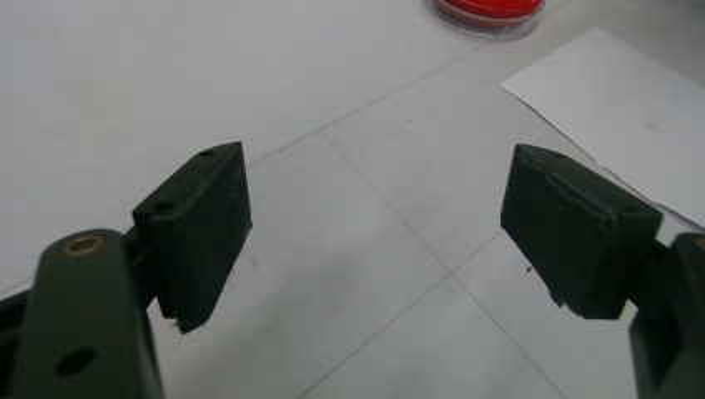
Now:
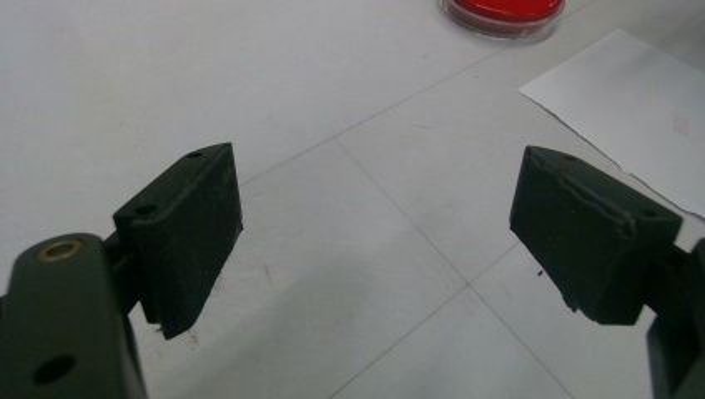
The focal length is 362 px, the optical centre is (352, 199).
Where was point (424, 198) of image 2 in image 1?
[409, 190]
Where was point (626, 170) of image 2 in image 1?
[600, 163]
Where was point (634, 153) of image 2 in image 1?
[608, 148]
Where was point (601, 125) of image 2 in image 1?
[578, 120]
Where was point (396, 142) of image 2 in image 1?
[381, 135]
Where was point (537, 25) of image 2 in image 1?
[519, 22]
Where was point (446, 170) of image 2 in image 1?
[430, 163]
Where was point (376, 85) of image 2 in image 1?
[362, 78]
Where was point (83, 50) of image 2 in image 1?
[61, 38]
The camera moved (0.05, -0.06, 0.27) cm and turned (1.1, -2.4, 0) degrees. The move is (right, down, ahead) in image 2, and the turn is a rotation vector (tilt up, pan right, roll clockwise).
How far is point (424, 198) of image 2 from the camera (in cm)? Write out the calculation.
In image 1: (409, 190)
Lens distortion: small
Corrected for the turn = (409, 190) rotated by (-1.1, 2.4, 0) degrees = (425, 197)
Shift in x = 425 - 424 = 1 px, too small to triangulate
Depth by eye ≈ 16.2 cm
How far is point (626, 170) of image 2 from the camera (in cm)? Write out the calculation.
In image 1: (600, 163)
Lens distortion: small
Corrected for the turn = (600, 163) rotated by (-1.1, 2.4, 0) degrees = (622, 169)
Shift in x = 622 - 626 = -4 px, too small to triangulate
Depth by eye ≈ 17.4 cm
